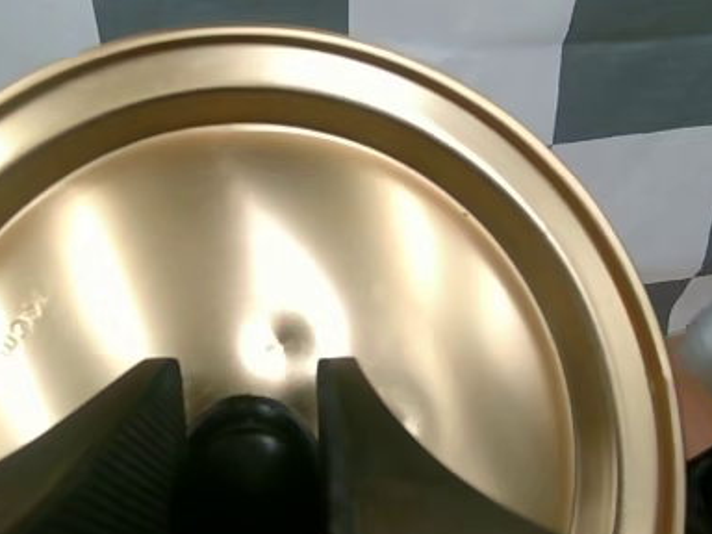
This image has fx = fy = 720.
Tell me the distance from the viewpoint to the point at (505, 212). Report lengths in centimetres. Around 15.7 cm.
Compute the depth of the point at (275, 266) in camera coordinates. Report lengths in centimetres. 15.3 cm, roughly.
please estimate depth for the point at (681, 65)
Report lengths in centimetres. 52.7 cm from the camera.
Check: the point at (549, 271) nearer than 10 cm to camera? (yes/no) No.
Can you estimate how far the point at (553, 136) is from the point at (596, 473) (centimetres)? About 42.2 cm, straight-line.
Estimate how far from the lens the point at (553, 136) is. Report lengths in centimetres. It's about 54.1 cm away.
